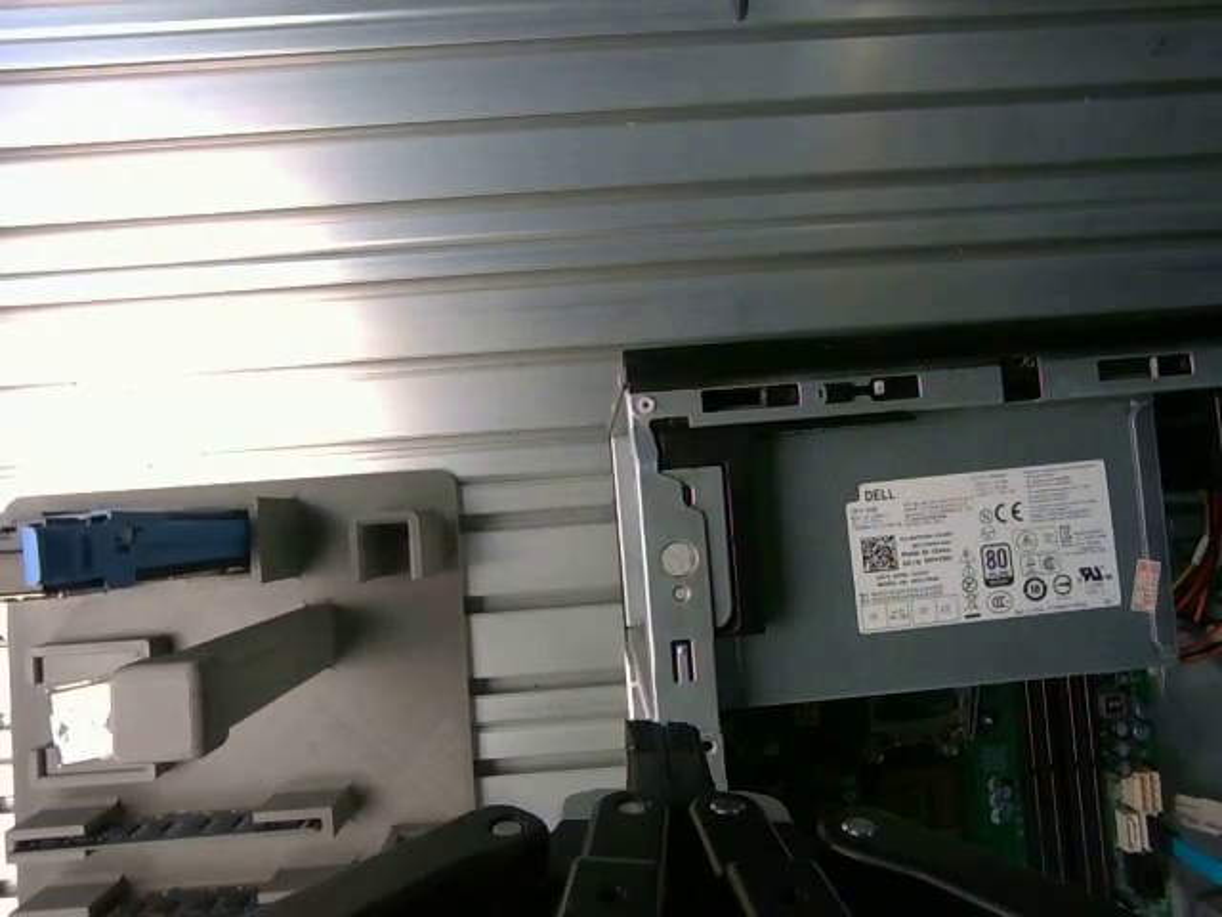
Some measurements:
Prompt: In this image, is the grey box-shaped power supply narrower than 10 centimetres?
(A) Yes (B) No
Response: (A) Yes

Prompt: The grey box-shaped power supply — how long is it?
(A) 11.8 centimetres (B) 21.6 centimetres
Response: (A) 11.8 centimetres

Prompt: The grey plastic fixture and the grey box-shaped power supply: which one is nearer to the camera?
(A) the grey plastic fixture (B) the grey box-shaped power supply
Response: (B) the grey box-shaped power supply

